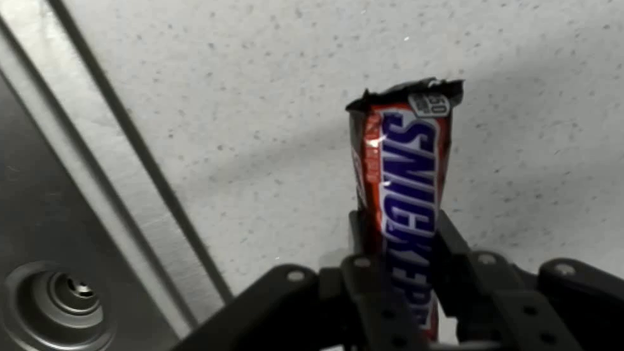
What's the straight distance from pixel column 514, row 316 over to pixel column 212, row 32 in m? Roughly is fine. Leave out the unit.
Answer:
0.20
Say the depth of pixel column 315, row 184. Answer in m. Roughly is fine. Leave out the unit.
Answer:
0.27
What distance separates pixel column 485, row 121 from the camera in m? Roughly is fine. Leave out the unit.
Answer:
0.25
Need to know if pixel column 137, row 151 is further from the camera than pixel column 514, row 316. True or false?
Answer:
true
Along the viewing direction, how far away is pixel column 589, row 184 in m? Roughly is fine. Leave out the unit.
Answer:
0.26
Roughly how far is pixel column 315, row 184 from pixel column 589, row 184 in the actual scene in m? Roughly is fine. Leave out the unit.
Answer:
0.16
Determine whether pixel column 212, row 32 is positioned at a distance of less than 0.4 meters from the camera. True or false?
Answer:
true
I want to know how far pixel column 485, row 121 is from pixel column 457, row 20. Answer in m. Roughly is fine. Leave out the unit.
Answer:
0.06
